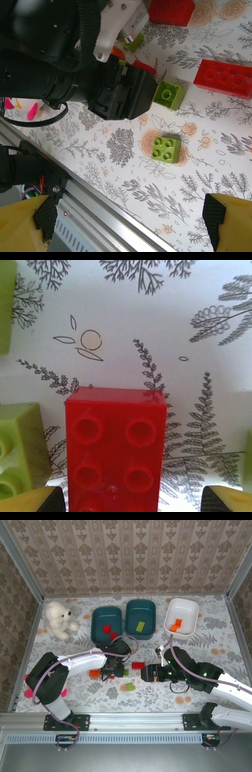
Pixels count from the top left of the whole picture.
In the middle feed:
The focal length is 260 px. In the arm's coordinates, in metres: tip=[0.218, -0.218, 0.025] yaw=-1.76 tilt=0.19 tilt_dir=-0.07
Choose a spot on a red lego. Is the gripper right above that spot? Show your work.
Red lego: at (114, 469)
Where the gripper would land: (133, 498)
Offset right in the image: about -0.006 m
Offset up in the image: about 0.014 m
Image right, in the arm's axes = (cos(yaw), sin(yaw)) = (cos(-1.76), sin(-1.76)) = (-0.188, -0.982)
Image up, in the arm's axes = (-sin(yaw), cos(yaw)) = (0.982, -0.188)
Move = offset right * image right + offset up * image up = -0.006 * (-0.188, -0.982) + 0.014 * (0.982, -0.188) = (0.015, 0.003) m
Target = tip + move = (0.218, -0.218) + (0.015, 0.003) = (0.233, -0.215) m
Distance to move = sqrt(0.015^2 + 0.003^2) = 0.015 m
Lined up (within 0.02 m)? 0.015 < 0.02, so yes
